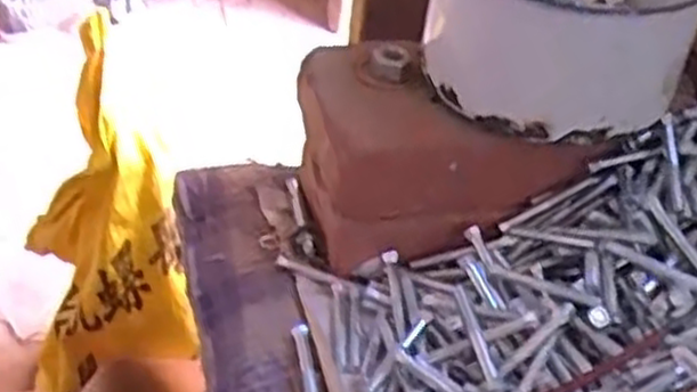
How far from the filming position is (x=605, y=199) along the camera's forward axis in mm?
479

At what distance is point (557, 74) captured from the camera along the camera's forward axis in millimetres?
421

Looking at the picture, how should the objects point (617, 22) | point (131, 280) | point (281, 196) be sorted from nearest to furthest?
point (617, 22) → point (281, 196) → point (131, 280)

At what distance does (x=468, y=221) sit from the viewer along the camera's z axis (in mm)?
480

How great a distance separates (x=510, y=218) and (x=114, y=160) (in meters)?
0.35

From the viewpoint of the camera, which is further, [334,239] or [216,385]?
[334,239]

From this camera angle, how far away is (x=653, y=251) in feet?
1.44

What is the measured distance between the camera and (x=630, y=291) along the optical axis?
425mm

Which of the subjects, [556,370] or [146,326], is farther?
[146,326]

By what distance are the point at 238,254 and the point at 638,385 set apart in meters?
0.23

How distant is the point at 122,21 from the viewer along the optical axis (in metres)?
1.51

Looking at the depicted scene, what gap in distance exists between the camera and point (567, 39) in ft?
1.32

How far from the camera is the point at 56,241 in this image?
81.4 cm

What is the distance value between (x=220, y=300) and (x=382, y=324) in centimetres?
9.6

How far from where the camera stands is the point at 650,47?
415mm

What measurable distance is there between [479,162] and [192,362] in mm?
433

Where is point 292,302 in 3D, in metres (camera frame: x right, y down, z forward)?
(-0.032, 0.060, 0.473)

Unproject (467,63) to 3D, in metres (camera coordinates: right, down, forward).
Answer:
(0.061, -0.069, 0.440)

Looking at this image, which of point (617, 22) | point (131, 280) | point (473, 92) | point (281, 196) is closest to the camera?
point (617, 22)

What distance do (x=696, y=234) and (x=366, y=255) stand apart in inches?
6.76

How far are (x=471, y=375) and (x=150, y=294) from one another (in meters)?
0.41

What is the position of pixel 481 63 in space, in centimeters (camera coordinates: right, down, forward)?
(6.7, -6.8, 43.3)

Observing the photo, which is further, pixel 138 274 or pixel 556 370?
pixel 138 274
